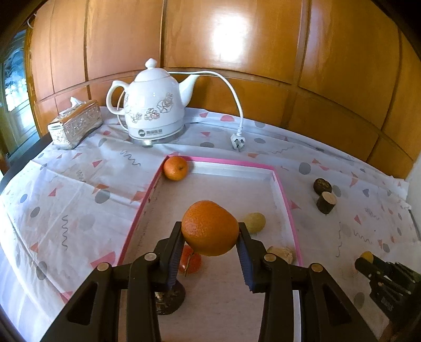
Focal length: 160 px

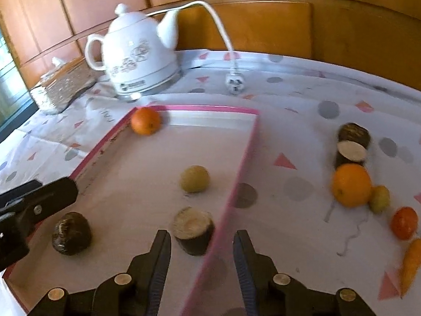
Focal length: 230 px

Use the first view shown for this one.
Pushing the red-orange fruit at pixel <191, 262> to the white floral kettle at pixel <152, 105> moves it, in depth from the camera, farther
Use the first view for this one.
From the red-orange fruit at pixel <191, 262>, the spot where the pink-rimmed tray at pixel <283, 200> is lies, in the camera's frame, 12.3 centimeters to the right, 5.6 centimeters up and 6.2 centimeters forward.
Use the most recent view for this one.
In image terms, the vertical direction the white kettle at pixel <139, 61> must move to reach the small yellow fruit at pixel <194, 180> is down.
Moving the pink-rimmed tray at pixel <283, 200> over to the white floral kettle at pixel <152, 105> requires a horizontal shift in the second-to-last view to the left.
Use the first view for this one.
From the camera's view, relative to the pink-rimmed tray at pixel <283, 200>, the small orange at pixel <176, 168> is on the left.
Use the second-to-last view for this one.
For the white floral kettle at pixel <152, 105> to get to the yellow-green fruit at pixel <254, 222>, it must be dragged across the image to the right.
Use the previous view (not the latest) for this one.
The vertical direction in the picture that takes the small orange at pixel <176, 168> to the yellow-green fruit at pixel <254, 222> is down.
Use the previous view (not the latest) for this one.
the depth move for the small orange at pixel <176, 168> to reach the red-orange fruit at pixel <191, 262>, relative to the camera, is closer
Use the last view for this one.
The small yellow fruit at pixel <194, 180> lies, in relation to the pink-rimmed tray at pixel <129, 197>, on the right side of it in the image.
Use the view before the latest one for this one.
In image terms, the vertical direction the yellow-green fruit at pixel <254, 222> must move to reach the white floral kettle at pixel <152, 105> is up.
